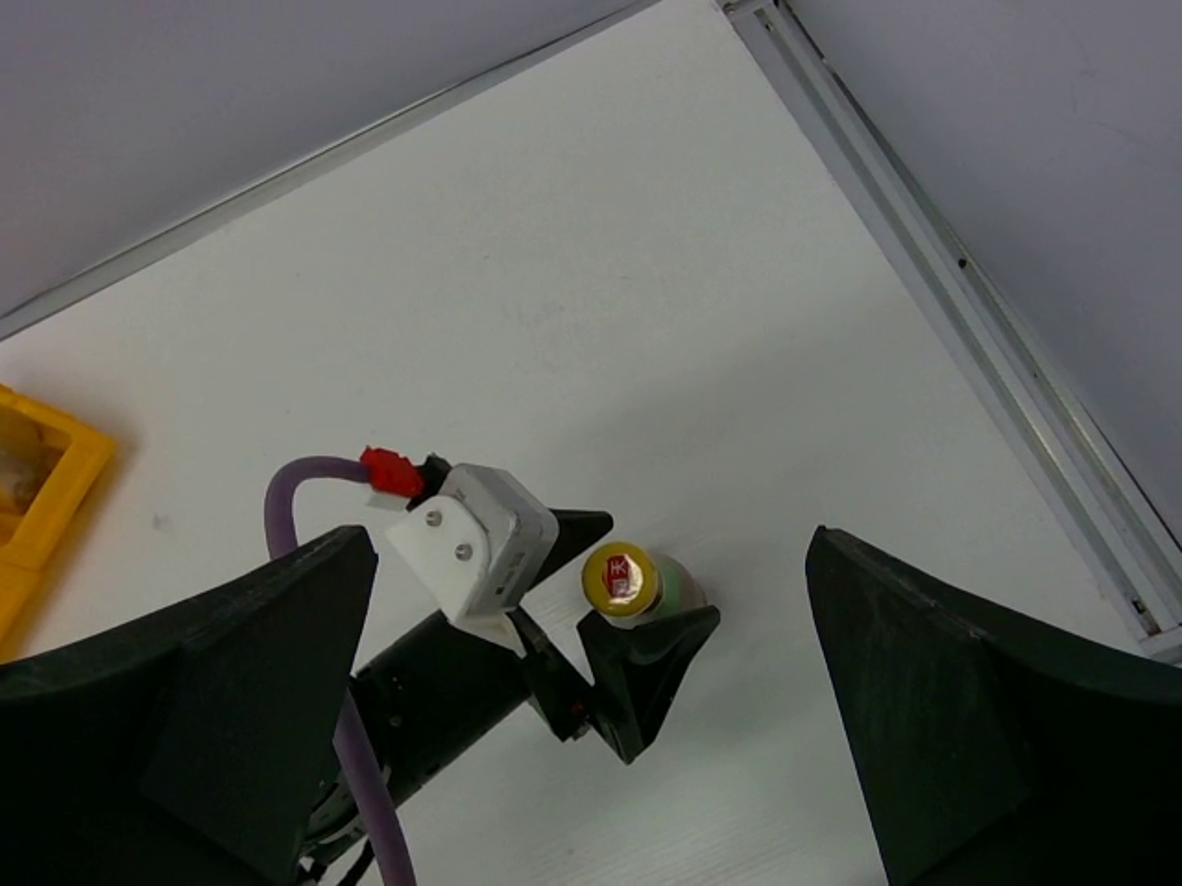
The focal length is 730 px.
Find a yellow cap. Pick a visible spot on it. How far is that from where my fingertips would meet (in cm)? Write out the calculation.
Where the fingertips would meet: at (584, 541), depth ~ 14.9 cm
Yellow cap: at (621, 580), depth ~ 31.7 cm
Forward = object depth - fingertip depth = 31.7 - 14.9 = 16.8 cm
Right of the fingertips ~ 1.6 cm
Down from the fingertips ~ 4.0 cm
Distance = sqrt(forward**2 + right**2 + down**2) = sqrt(16.8**2 + 1.6**2 + 4.0**2) = 17.3 cm
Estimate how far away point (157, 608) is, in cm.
57.9
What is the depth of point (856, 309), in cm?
52.2
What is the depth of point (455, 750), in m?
0.303
